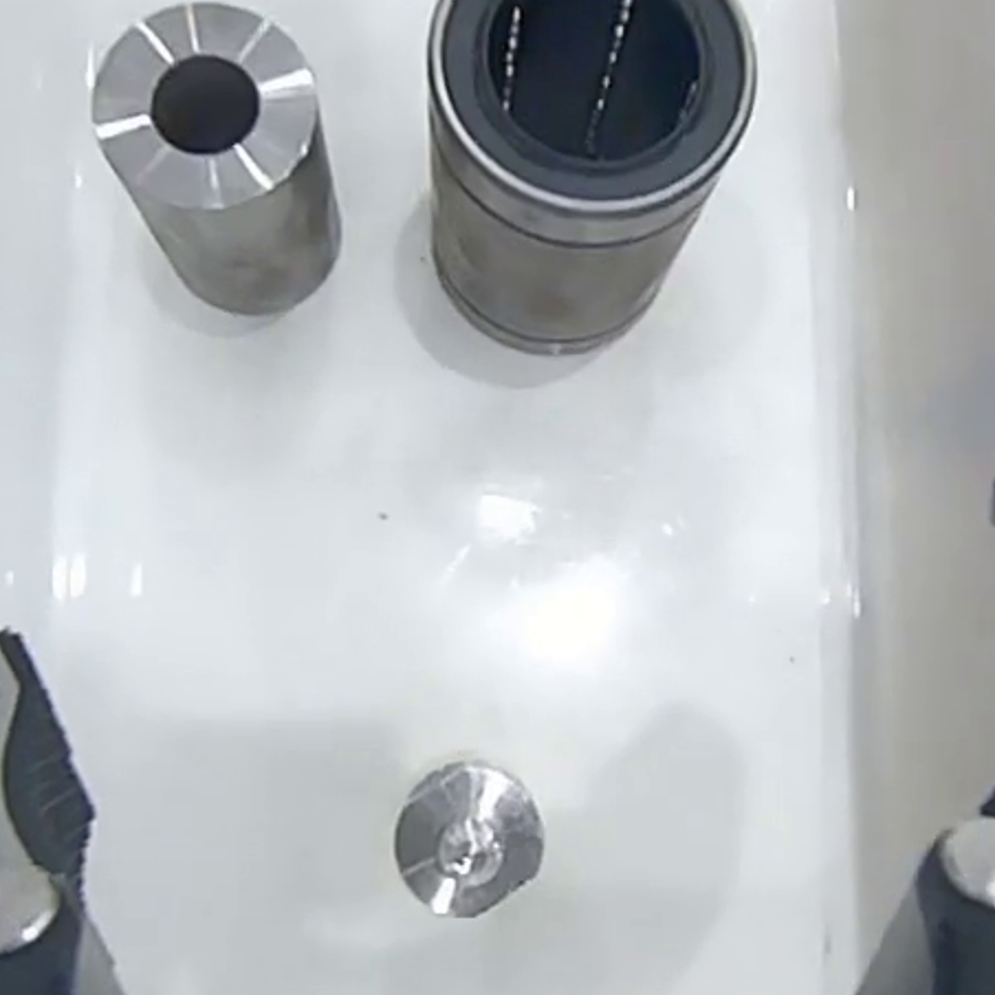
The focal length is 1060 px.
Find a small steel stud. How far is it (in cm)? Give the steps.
Location: (469, 839)
Edges: (401, 880), (529, 794)
Size in the image = √((529 − 401)² + (880 − 794)²) = 154 px
Real size ≈ 2.5 cm
Depth = focal length × real size / size in the image = 1060 × 2.5 / 154 = 17.2 cm
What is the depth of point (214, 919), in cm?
21.4
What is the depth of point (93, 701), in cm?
21.6
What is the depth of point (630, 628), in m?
0.227
